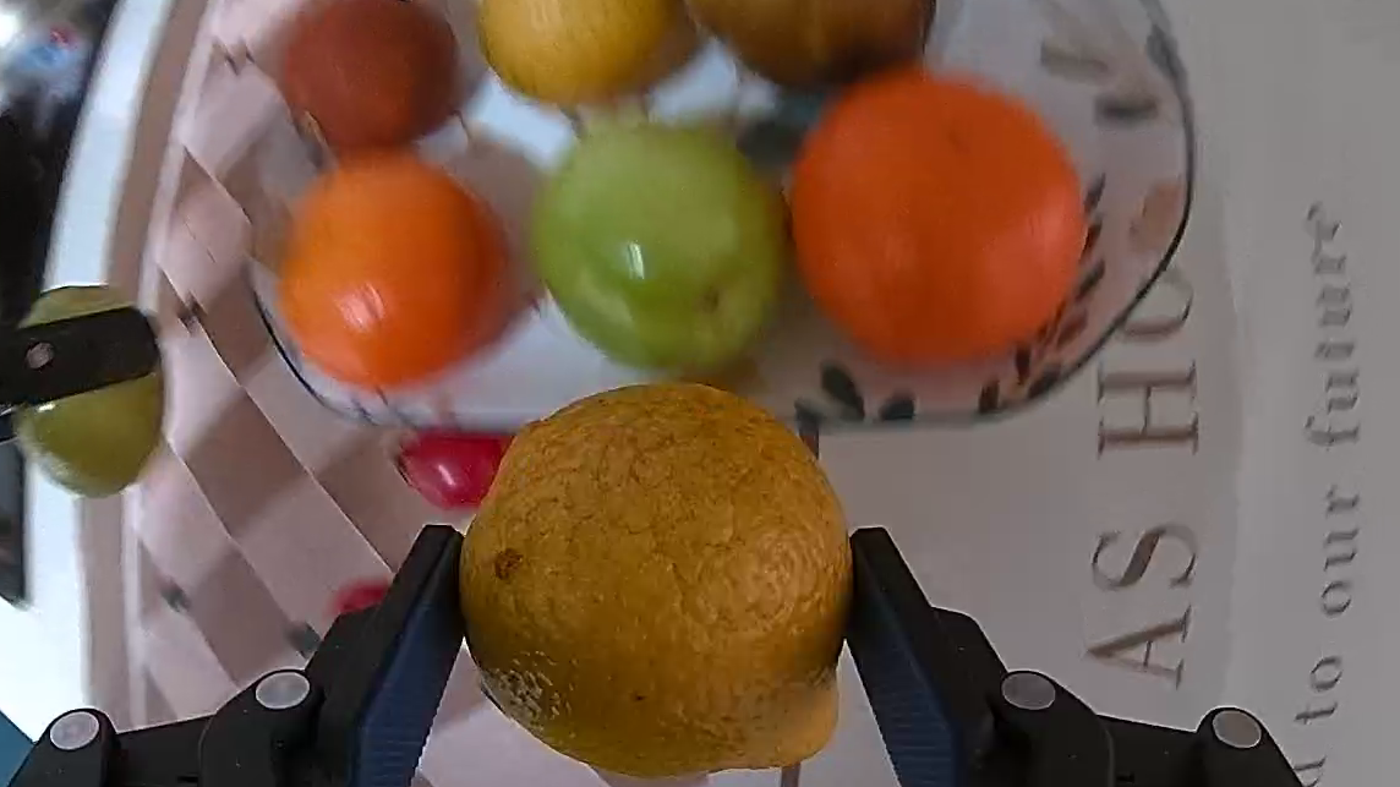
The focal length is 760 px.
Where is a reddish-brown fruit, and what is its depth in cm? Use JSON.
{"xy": [370, 67], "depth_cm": 19.0}
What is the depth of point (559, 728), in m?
0.091
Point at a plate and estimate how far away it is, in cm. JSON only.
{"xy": [1139, 92], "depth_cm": 14.7}
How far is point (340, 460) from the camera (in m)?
0.232
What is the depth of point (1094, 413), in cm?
16.1
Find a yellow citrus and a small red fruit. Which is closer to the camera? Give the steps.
Yellow citrus: pixel (654, 578), depth: about 8.5 cm
Small red fruit: pixel (446, 468), depth: about 18.9 cm
Comparison: 8.5 < 18.9
Answer: yellow citrus
